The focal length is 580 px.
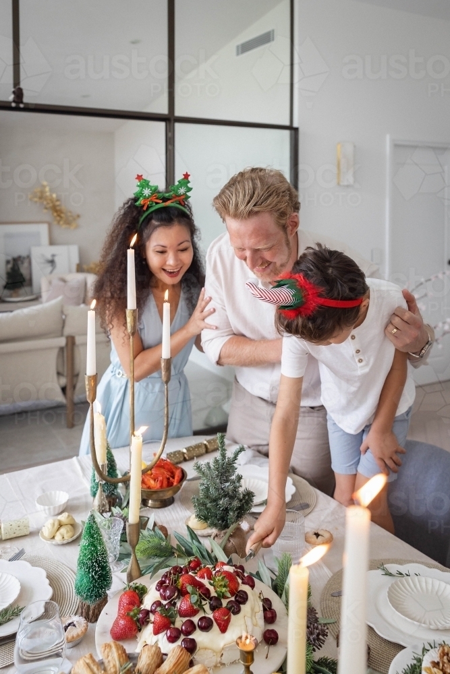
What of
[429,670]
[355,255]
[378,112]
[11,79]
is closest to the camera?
[429,670]

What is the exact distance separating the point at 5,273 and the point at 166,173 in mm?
985

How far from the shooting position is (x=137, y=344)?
1979 millimetres

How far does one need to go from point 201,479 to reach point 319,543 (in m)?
0.36

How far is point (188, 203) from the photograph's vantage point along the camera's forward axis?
2049 millimetres

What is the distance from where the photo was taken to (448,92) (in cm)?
411

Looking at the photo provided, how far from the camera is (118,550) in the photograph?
3.66 ft

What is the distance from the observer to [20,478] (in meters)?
1.56

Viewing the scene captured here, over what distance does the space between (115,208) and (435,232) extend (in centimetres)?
231

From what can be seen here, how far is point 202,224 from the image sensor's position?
127 inches

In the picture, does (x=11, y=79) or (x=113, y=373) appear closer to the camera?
(x=113, y=373)

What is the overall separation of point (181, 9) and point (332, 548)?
2.95 metres

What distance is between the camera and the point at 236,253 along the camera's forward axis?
1.61m

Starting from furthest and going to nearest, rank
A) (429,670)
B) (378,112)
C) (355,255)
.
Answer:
(378,112) → (355,255) → (429,670)

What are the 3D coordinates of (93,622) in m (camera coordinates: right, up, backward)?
(-0.22, -0.47, -0.96)

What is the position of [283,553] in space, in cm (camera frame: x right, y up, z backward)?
(11, -40, -109)

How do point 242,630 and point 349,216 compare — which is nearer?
point 242,630

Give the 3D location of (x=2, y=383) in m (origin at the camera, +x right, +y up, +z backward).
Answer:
(-1.08, -0.23, -2.83)

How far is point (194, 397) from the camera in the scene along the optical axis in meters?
3.46

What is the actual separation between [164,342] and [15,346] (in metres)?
1.90

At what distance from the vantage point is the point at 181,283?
2.11 meters

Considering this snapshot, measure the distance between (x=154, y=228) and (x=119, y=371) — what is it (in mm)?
537

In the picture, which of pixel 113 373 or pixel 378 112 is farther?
pixel 378 112
